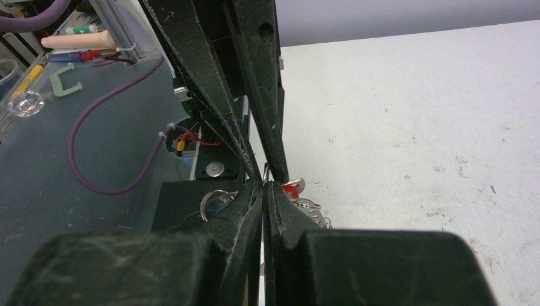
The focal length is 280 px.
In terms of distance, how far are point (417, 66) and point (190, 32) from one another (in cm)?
54.7

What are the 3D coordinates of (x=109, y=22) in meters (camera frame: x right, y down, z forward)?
(-0.359, -0.294, 0.619)

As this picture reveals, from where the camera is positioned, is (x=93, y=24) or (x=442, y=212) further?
(x=93, y=24)

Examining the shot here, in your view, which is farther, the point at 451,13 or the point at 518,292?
the point at 451,13

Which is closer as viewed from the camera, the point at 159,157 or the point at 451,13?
the point at 159,157

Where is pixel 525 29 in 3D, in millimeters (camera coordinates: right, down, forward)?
(540, -259, 576)

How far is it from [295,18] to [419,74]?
11.70 inches

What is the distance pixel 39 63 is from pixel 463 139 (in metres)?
0.965

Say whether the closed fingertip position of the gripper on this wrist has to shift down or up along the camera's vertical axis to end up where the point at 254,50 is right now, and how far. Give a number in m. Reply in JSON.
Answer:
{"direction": "up", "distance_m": 0.069}

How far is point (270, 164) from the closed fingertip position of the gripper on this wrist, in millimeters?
13

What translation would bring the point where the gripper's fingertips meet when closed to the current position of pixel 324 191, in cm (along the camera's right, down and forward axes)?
(8.6, 3.9, 25.6)

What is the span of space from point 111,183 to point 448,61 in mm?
671

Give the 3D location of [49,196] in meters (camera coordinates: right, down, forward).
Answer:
(-0.368, 0.073, 0.461)

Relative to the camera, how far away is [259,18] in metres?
0.134

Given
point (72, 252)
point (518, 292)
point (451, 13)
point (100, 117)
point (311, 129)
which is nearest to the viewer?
point (72, 252)

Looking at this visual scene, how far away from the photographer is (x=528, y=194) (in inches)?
14.43

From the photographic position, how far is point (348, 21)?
636mm

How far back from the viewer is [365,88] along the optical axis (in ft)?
1.724

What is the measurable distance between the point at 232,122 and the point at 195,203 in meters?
0.304

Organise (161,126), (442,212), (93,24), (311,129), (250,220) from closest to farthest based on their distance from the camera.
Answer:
(250,220) → (442,212) → (311,129) → (161,126) → (93,24)

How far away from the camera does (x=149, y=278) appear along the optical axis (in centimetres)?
3.1

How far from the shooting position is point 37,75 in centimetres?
68.8

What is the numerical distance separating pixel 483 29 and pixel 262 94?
69.8 cm

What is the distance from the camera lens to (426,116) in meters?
0.467

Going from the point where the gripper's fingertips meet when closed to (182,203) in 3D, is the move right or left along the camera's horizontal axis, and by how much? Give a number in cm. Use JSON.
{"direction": "left", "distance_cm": 12.7}

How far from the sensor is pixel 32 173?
49.7cm

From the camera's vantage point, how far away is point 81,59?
0.697 m
